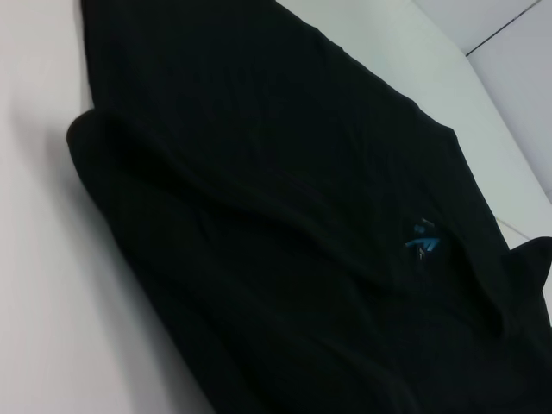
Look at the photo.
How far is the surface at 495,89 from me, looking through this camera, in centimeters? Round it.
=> approx. 107 centimeters
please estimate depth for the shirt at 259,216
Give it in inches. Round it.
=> approx. 11 inches
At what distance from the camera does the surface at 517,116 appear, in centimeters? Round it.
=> approx. 103 centimeters
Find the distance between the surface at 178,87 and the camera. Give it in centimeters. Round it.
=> approx. 29 centimeters
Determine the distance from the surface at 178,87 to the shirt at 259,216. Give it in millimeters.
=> approx. 87 millimeters
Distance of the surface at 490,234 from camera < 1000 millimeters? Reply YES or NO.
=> YES
